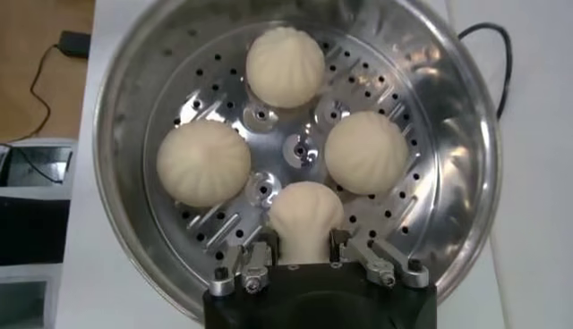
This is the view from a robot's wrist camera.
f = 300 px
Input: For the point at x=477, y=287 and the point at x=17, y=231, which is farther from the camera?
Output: The point at x=17, y=231
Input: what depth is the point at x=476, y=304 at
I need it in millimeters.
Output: 434mm
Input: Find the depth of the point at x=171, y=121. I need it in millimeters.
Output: 263mm
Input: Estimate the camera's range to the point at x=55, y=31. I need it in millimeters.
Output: 1152mm
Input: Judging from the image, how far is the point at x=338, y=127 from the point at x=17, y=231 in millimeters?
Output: 820mm
